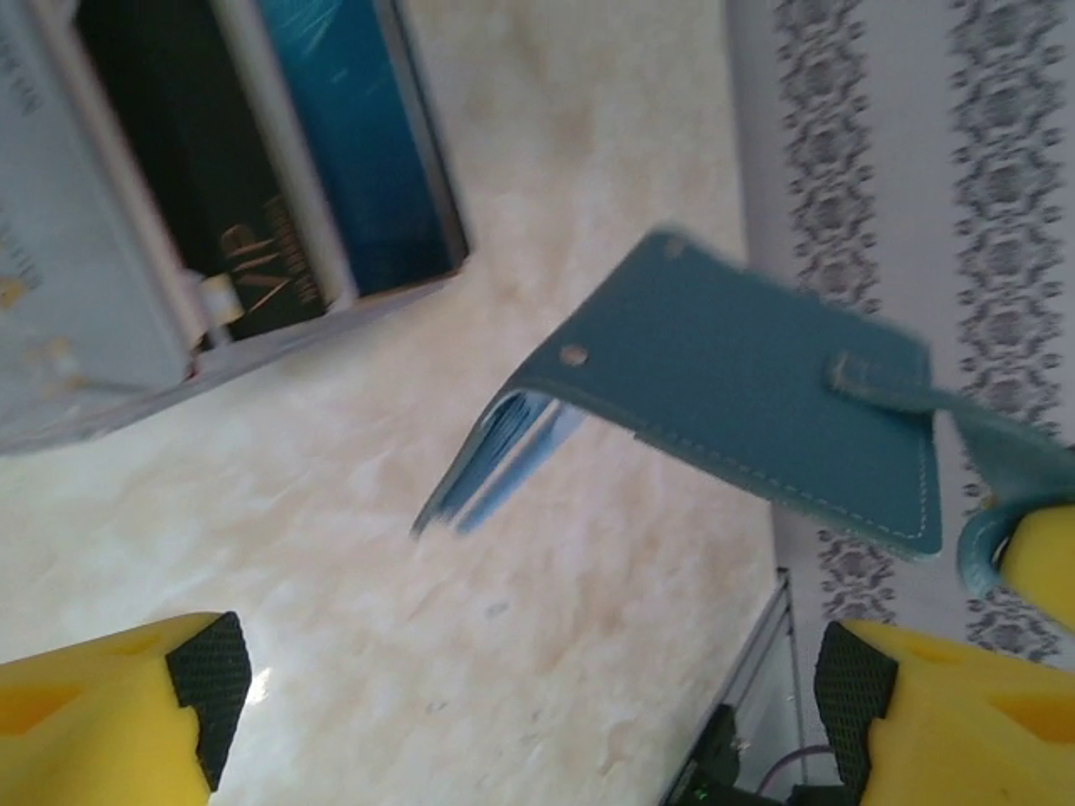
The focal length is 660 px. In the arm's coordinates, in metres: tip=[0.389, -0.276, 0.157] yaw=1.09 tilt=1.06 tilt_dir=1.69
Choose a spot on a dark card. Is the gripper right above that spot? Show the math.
Dark card: pixel (202, 185)
Spot straight below the gripper: (90, 555)
Offset right in the picture ≈ -0.003 m
Offset up in the picture ≈ 0.088 m
Picture right, in the arm's axes = (cos(yaw), sin(yaw)) = (cos(1.09), sin(1.09)) = (0.462, 0.887)
Picture up, in the arm's axes = (-sin(yaw), cos(yaw)) = (-0.887, 0.462)
Move = offset right × picture right + offset up × picture up = -0.003 × (0.462, 0.887) + 0.088 × (-0.887, 0.462) = (-0.079, 0.038) m
Goal = tip + move = (0.389, -0.276) + (-0.079, 0.038) = (0.310, -0.238) m
Distance to move = √((-0.079)² + 0.038²) = 0.088 m
Lined up (within 0.02 m)? 0.088 ≥ 0.02, so no
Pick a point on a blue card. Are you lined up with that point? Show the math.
Blue card: pixel (361, 151)
Spot straight below the gripper: (90, 555)
Offset right in the picture ≈ 0.031 m
Offset up in the picture ≈ 0.104 m
Picture right, in the arm's axes = (cos(yaw), sin(yaw)) = (cos(1.09), sin(1.09)) = (0.462, 0.887)
Picture up, in the arm's axes = (-sin(yaw), cos(yaw)) = (-0.887, 0.462)
Move = offset right × picture right + offset up × picture up = 0.031 × (0.462, 0.887) + 0.104 × (-0.887, 0.462) = (-0.078, 0.076) m
Goal = tip + move = (0.389, -0.276) + (-0.078, 0.076) = (0.311, -0.200) m
Distance to move = √((-0.078)² + 0.076²) = 0.109 m
Lined up (within 0.02 m)? 0.109 ≥ 0.02, so no
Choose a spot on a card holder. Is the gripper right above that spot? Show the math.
Card holder: pixel (756, 395)
Spot straight below the gripper: (90, 555)
Offset right in the picture ≈ 0.078 m
Offset up in the picture ≈ 0.042 m
Picture right, in the arm's axes = (cos(yaw), sin(yaw)) = (cos(1.09), sin(1.09)) = (0.462, 0.887)
Picture up, in the arm's axes = (-sin(yaw), cos(yaw)) = (-0.887, 0.462)
Move = offset right × picture right + offset up × picture up = 0.078 × (0.462, 0.887) + 0.042 × (-0.887, 0.462) = (-0.001, 0.089) m
Goal = tip + move = (0.389, -0.276) + (-0.001, 0.089) = (0.388, -0.187) m
Distance to move = √((-0.001)² + 0.089²) = 0.089 m
Lined up (within 0.02 m)? 0.089 ≥ 0.02, so no
